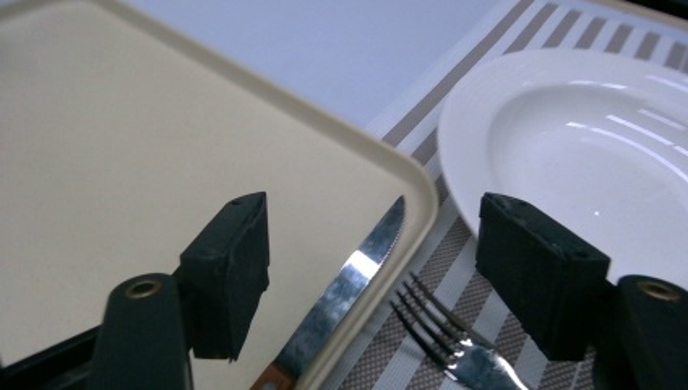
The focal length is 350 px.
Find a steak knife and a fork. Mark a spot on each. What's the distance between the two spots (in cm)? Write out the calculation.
Steak knife: pixel (354, 277), depth: about 16.9 cm
Fork: pixel (460, 351), depth: about 15.5 cm
Gap in the image plane: about 5.5 cm
Depth gap = 16.9 - 15.5 = 1.4 cm
Distance = sqrt(gap in the image plane^2 + depth gap^2) = sqrt(5.5^2 + 1.4^2) = 5.7 cm
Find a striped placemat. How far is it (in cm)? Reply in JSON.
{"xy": [383, 363], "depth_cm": 15.3}
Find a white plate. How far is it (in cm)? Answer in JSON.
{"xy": [562, 135], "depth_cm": 22.8}
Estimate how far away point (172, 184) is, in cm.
20.2
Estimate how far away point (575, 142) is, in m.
0.23
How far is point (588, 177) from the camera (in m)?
0.21
